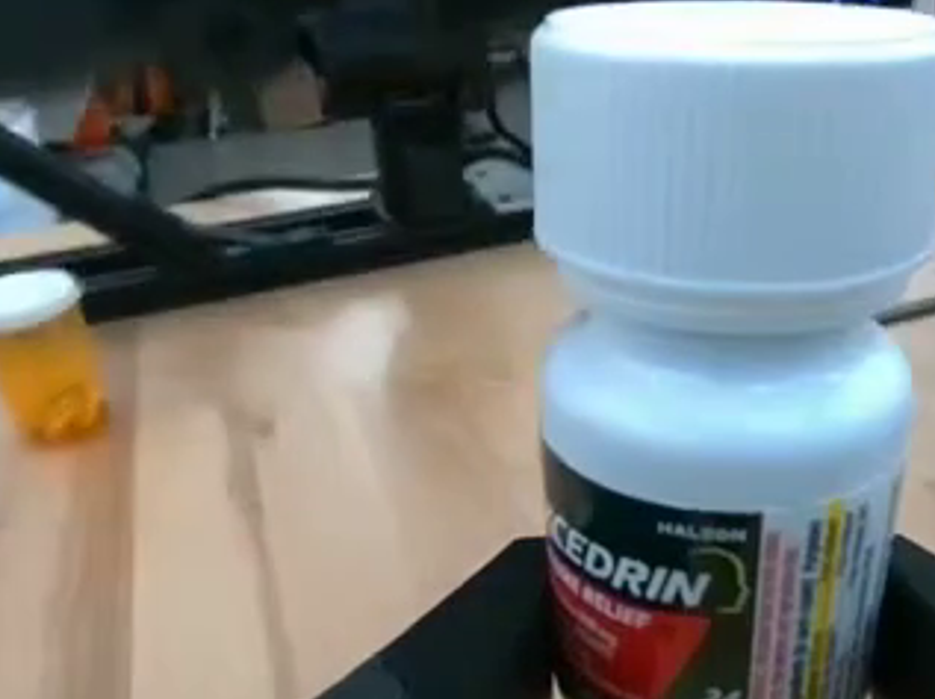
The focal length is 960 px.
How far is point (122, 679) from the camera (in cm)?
29.4
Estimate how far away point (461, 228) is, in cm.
57.2
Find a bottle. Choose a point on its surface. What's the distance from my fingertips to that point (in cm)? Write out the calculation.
Where the fingertips would meet: at (701, 571), depth ≈ 10.9 cm
Bottle: at (738, 119), depth ≈ 6.5 cm
Ahead = object depth − fingertip depth = 6.5 − 10.9 = -4.4 cm
Right of the fingertips ≈ -0.2 cm
Down from the fingertips ≈ -3.8 cm
Straight-line distance = √(ahead² + right² + down²) = √((-4.4)² + (-0.2)² + (-3.8)²) = 5.8 cm
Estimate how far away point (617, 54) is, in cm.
6.6
